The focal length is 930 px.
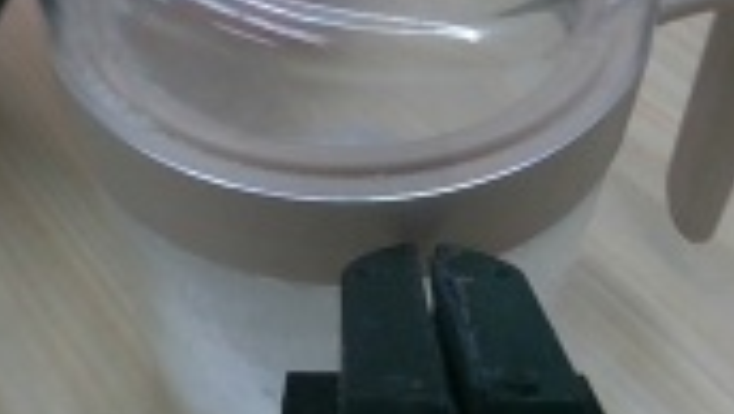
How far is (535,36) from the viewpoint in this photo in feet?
0.332

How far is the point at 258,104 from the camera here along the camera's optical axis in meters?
0.102

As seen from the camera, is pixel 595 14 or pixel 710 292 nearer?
pixel 595 14

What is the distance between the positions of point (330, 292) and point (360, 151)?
0.075 ft

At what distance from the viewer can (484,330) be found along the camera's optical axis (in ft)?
0.277

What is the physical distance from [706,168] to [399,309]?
0.399 feet

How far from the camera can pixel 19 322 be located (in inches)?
7.63

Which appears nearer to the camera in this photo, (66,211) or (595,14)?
(595,14)

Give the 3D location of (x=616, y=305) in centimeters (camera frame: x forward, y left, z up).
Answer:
(20.1, -5.4, -2.1)

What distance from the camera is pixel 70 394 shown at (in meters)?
0.184

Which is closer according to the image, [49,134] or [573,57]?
[573,57]

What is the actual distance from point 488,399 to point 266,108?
43 millimetres

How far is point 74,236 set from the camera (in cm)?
20.9

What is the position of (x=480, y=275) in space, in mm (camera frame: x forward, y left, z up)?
(95, -12, -7)

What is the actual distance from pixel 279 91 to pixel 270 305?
0.105ft

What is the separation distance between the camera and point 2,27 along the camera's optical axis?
0.825ft

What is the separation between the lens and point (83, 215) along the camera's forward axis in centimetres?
21.2
